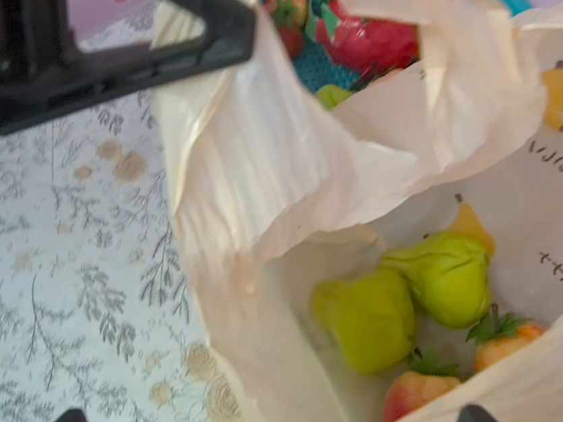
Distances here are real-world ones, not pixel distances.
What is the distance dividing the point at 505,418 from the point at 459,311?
0.215 meters

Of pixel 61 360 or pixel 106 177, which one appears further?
pixel 106 177

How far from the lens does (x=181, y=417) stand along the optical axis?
368 millimetres

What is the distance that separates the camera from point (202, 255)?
17.0cm

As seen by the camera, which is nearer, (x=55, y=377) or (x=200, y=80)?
(x=200, y=80)

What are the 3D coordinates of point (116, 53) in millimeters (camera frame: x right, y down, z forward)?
(-50, -45, 135)

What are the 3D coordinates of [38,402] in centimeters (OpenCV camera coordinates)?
(-20.1, 14.6, 38.4)

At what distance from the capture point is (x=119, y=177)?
0.500 m

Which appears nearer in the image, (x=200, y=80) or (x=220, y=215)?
(x=200, y=80)

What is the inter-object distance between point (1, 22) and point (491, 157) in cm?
16.9

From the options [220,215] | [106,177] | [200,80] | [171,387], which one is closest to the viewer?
[200,80]

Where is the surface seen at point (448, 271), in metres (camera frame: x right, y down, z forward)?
(0.124, 0.041, 0.345)

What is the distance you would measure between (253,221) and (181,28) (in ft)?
0.217

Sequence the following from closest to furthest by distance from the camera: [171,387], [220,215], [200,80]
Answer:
[200,80]
[220,215]
[171,387]

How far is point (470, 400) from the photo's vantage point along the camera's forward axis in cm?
13.2

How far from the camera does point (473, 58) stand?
0.528ft

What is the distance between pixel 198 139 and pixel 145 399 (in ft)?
0.969

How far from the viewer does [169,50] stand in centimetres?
13.0

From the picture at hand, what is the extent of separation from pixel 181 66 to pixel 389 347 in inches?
10.62

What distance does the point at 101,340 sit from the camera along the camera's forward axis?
406 millimetres

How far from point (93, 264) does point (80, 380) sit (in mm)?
103

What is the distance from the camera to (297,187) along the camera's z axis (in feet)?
0.522

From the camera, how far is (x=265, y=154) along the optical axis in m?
0.154
